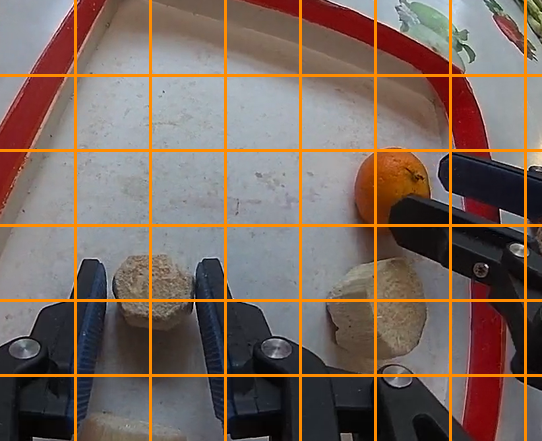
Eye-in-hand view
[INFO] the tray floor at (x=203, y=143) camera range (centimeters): 16
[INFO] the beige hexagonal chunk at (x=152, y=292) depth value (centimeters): 11
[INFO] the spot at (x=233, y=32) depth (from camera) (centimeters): 19
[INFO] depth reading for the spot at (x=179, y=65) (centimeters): 17
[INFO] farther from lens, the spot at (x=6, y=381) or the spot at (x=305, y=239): spot at (x=305, y=239)
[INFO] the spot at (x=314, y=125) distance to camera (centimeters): 19
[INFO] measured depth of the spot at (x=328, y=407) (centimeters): 7
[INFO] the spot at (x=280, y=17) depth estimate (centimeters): 19
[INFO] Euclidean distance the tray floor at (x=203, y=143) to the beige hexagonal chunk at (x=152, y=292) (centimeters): 7
